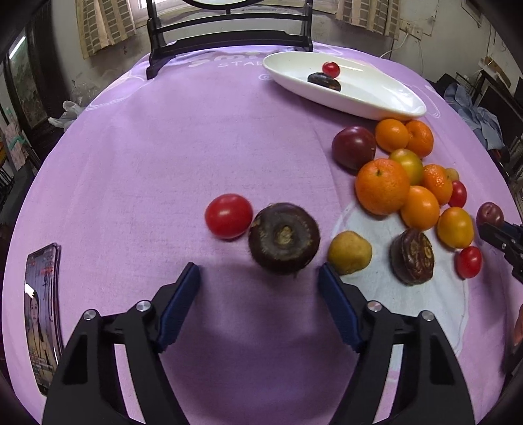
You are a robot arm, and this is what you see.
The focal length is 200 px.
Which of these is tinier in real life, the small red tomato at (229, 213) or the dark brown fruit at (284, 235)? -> small red tomato
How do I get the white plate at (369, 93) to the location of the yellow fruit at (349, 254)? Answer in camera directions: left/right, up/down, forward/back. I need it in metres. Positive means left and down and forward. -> +0.129, +0.220, -0.142
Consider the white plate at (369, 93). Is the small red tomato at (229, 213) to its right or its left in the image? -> left
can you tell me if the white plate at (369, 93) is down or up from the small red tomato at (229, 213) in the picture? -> up
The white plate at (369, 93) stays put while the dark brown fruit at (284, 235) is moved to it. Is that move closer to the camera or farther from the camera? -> farther
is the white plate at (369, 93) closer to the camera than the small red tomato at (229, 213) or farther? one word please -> farther
